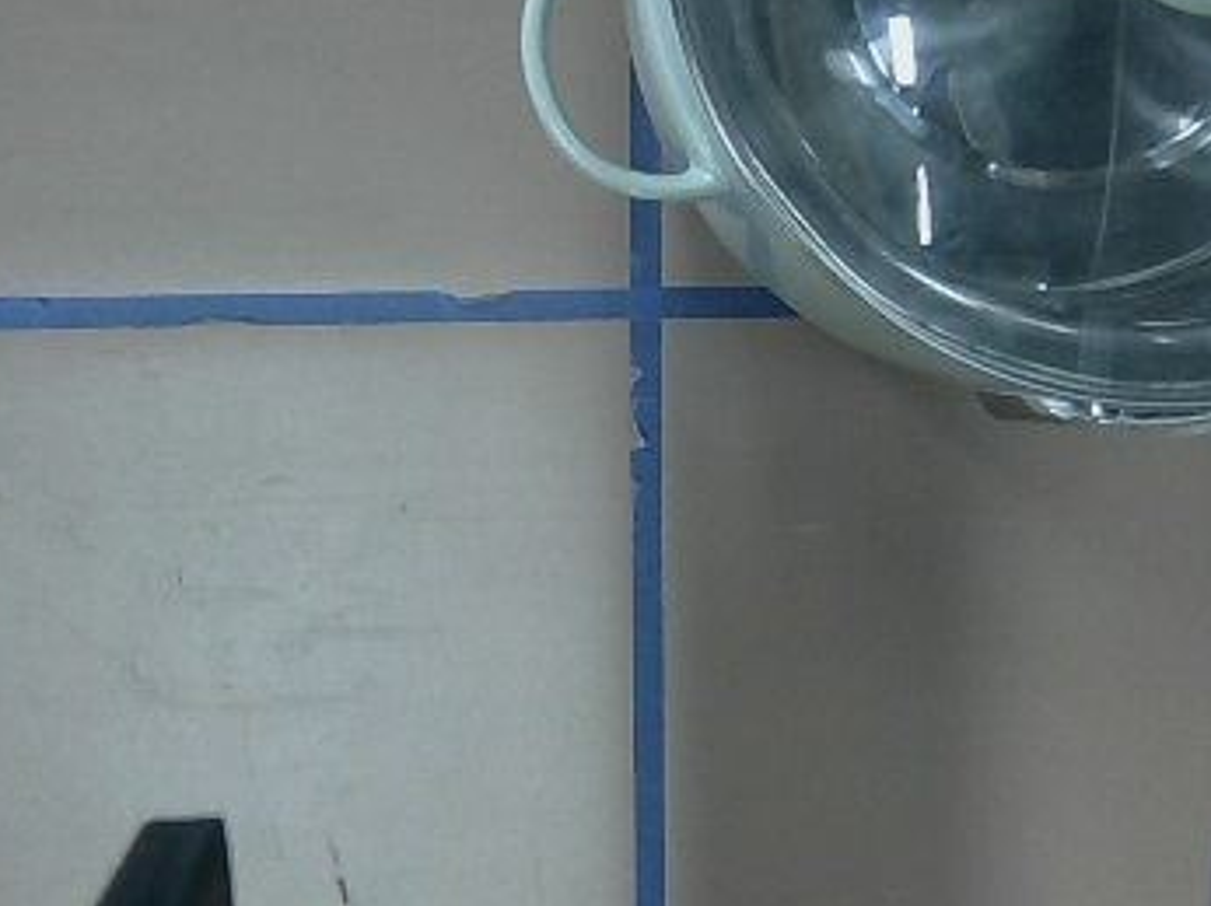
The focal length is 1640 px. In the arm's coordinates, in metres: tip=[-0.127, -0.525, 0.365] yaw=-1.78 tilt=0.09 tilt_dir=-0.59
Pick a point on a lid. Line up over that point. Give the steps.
Lid: pixel (1184, 1)
Going straight down, the gripper lands at: (629, 437)
Gap right in the picture ≈ 0.111 m
Gap up in the picture ≈ 0.108 m
Picture right, in the arm's axes = (cos(yaw), sin(yaw)) = (cos(-1.78), sin(-1.78)) = (-0.208, -0.978)
Picture up, in the arm's axes = (-sin(yaw), cos(yaw)) = (0.978, -0.208)
Move = gap right · picture right + gap up · picture up = 0.111 · (-0.208, -0.978) + 0.108 · (0.978, -0.208) = (0.083, -0.131) m
New position = tip + move = (-0.127, -0.525) + (0.083, -0.131) = (-0.044, -0.656) m
Length of the move = √(0.083² + (-0.131)²) = 0.155 m
Lined up already (within 0.02 m)? 0.155 ≥ 0.02, so no
